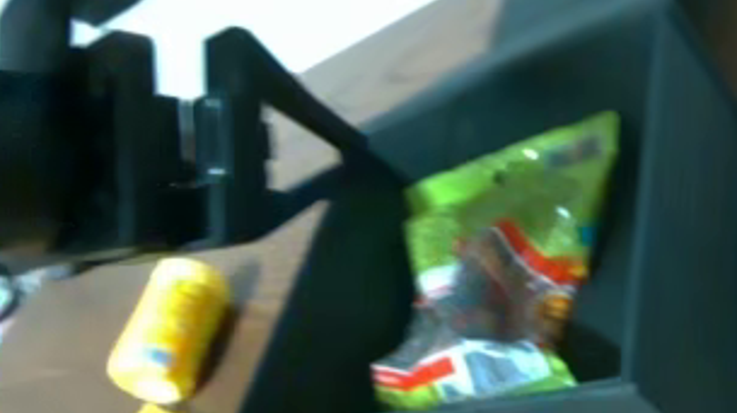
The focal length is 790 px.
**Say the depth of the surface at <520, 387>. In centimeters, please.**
29.5 cm

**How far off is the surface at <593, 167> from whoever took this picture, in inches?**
13.8 in

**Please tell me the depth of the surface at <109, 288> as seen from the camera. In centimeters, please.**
84.0 cm

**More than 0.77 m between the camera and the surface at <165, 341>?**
No

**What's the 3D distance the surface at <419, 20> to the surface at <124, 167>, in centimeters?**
52.5 cm

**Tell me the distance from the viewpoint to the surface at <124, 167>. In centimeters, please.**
23.0 cm

